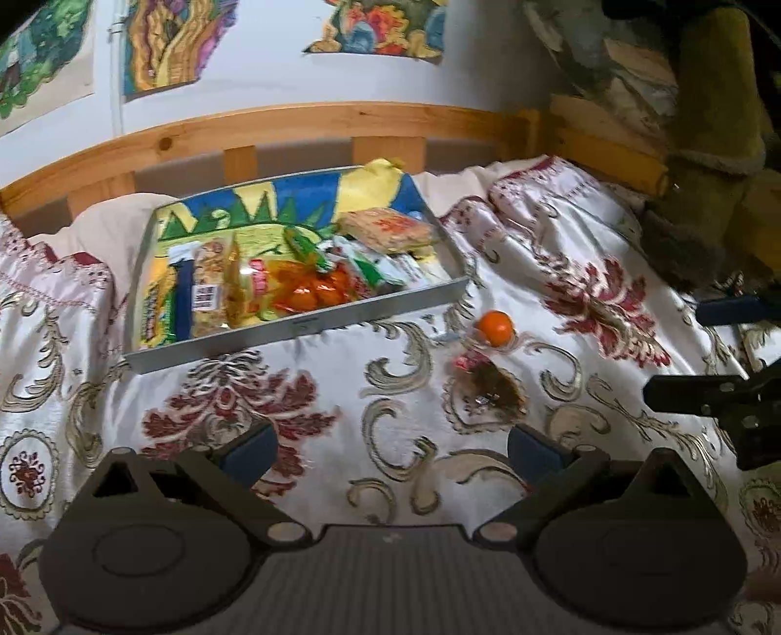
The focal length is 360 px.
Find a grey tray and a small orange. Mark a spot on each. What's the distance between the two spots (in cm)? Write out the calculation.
Grey tray: at (448, 292), depth ≈ 35.7 cm
Small orange: at (494, 325), depth ≈ 31.9 cm
Gap in the image plane ≈ 5.0 cm
Depth gap = 35.7 - 31.9 = 3.8 cm
Straight-line distance = sqrt(gap in the image plane^2 + depth gap^2) = sqrt(5.0^2 + 3.8^2) = 6.3 cm
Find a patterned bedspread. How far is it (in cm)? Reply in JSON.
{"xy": [380, 437], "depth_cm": 25.2}
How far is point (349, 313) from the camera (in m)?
0.330
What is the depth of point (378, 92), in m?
0.493
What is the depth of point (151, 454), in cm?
21.9
